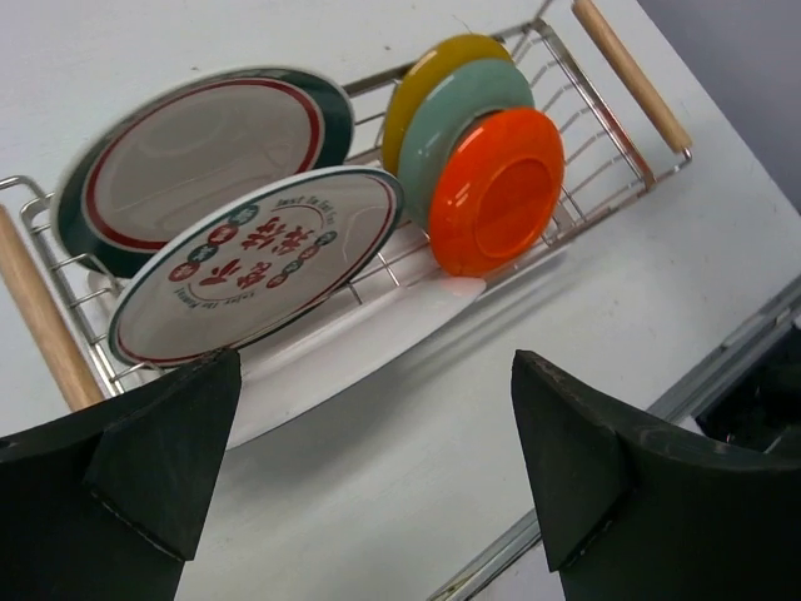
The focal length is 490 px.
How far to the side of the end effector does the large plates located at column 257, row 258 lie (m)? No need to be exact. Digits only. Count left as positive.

0.08

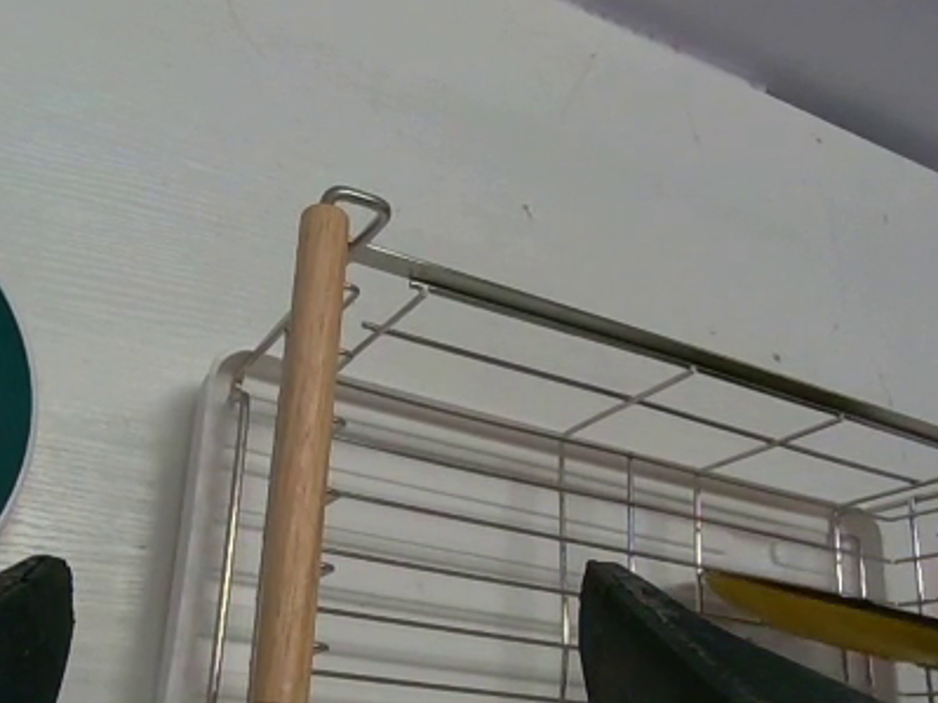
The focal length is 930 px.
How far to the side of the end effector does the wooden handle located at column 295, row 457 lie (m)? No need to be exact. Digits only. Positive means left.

0.01

